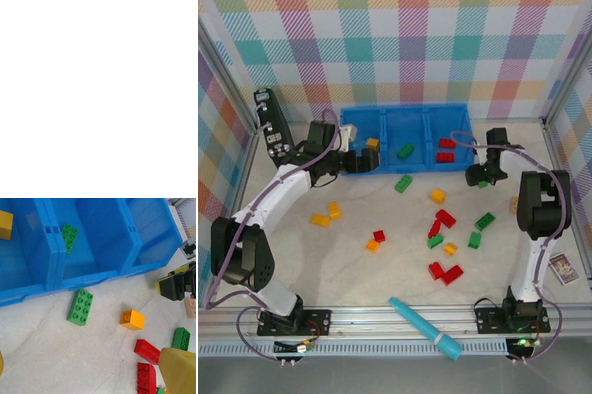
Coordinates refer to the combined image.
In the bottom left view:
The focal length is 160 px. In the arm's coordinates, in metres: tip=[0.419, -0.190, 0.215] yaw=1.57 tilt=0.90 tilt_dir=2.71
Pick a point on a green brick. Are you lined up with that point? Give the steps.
Green brick: at (80, 306)
Where the gripper would land if lowered vertically: (23, 354)
Offset right in the image ≈ 0.088 m
Offset up in the image ≈ 0.083 m
Image right, in the arm's axes = (cos(yaw), sin(yaw)) = (cos(1.57), sin(1.57)) = (0.001, 1.000)
Image up, in the arm's axes = (-sin(yaw), cos(yaw)) = (-1.000, 0.001)
Move = offset right * image right + offset up * image up = 0.088 * (0.001, 1.000) + 0.083 * (-1.000, 0.001) = (-0.083, 0.088) m
Target = tip + move = (0.419, -0.190) + (-0.083, 0.088) = (0.336, -0.102) m
Length of the move = sqrt((-0.083)^2 + 0.088^2) = 0.121 m
Lined up (within 0.02 m)? 0.121 >= 0.02, so no
